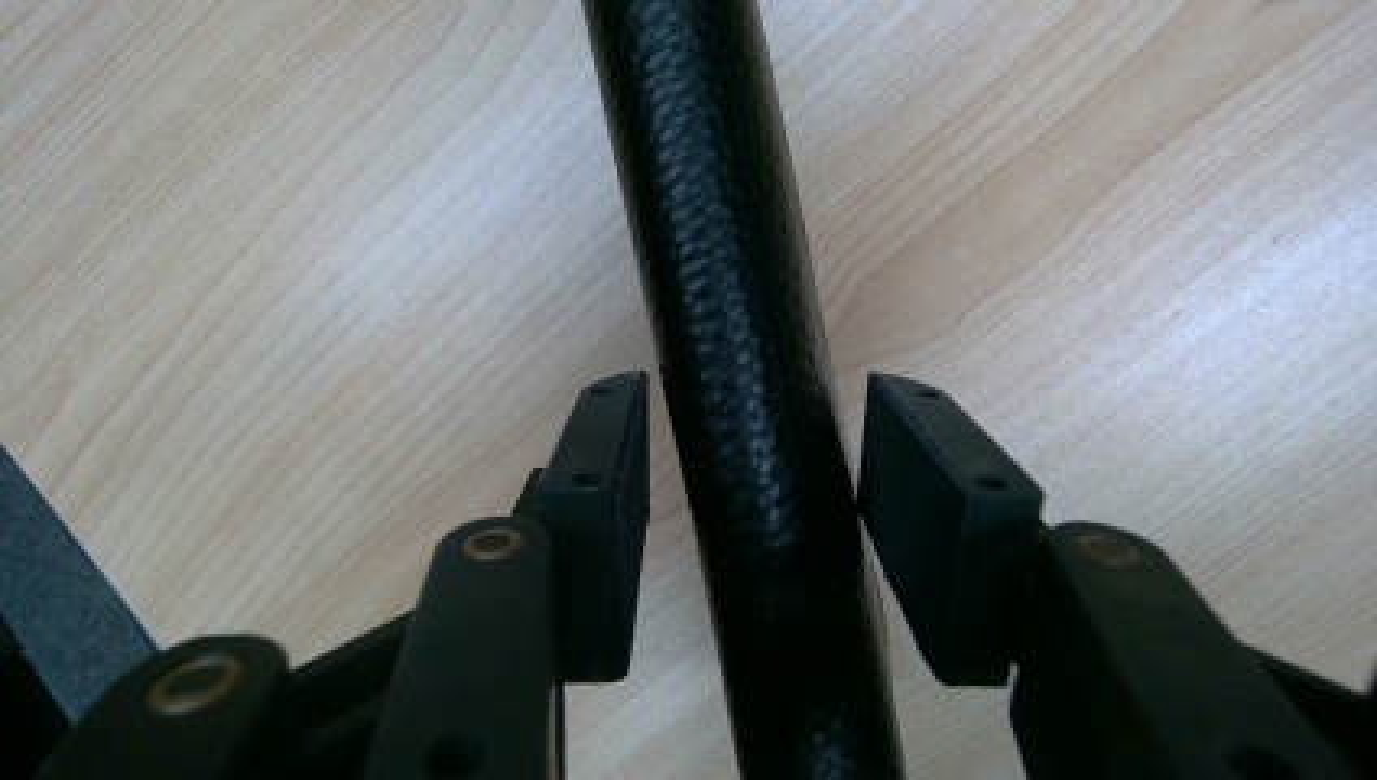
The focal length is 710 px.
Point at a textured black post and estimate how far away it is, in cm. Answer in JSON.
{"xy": [690, 102], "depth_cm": 9.2}
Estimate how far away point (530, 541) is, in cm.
7.2
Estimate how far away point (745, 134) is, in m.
0.093
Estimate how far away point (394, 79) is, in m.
0.182
